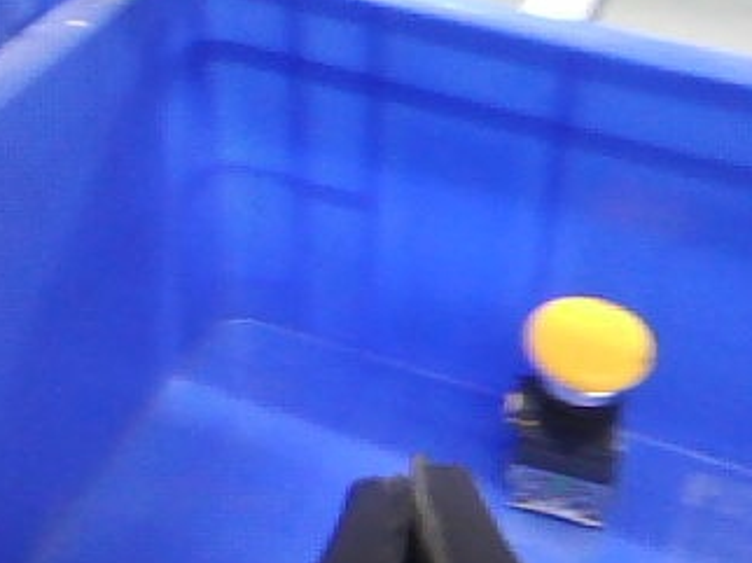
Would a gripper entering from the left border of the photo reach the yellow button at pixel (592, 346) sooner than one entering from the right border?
no

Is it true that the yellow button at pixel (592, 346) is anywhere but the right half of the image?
no

